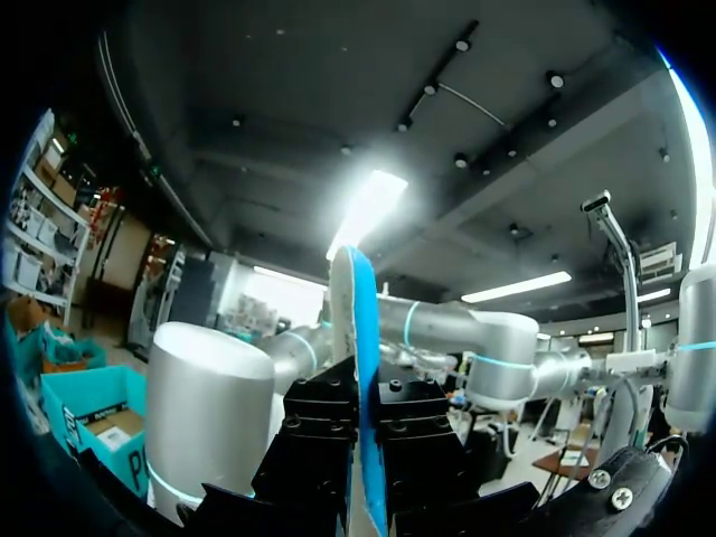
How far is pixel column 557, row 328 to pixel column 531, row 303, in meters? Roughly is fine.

2.04 meters

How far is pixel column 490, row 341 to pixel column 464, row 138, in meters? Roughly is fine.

2.48 meters

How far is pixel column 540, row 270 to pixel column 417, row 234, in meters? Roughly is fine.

2.92 meters

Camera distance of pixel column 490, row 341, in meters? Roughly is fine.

0.38 meters

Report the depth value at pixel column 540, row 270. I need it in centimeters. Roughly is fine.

408 centimeters

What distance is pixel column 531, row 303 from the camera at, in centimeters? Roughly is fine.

545 centimeters

